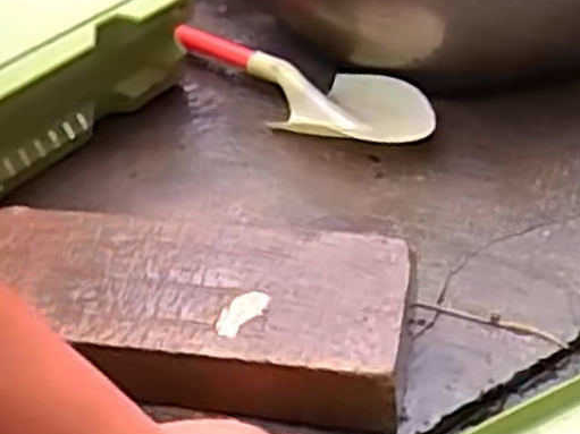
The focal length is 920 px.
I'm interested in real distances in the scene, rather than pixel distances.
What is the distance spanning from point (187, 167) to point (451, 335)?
10.77 inches

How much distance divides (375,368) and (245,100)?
0.369 metres

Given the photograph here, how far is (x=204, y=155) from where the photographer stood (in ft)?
2.538

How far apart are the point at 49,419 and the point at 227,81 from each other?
0.511 meters

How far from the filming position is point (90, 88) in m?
0.726

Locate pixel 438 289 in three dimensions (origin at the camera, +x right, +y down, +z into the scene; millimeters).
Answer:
(105, 51, 645)

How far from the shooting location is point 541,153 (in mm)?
756

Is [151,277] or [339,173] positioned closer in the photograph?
[151,277]

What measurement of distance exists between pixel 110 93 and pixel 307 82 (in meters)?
0.167

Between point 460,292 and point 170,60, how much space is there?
0.337 metres

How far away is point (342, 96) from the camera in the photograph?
82.5 centimetres

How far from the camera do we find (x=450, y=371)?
59.7 cm

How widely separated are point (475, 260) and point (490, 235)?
28 mm

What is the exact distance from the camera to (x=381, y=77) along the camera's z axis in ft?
2.614

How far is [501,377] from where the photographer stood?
1.939 feet

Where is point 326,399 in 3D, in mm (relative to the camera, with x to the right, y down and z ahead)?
(22, 106, 540)

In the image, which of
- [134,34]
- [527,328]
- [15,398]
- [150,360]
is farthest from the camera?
[134,34]

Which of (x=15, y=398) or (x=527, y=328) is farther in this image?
(x=527, y=328)

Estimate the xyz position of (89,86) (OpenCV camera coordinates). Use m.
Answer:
(-0.156, -0.103, 0.723)

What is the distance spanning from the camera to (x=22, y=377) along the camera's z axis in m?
0.365

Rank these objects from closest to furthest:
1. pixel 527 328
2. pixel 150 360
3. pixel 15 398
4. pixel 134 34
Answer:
pixel 15 398, pixel 150 360, pixel 527 328, pixel 134 34

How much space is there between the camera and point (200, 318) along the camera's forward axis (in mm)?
563

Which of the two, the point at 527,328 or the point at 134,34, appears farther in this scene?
the point at 134,34
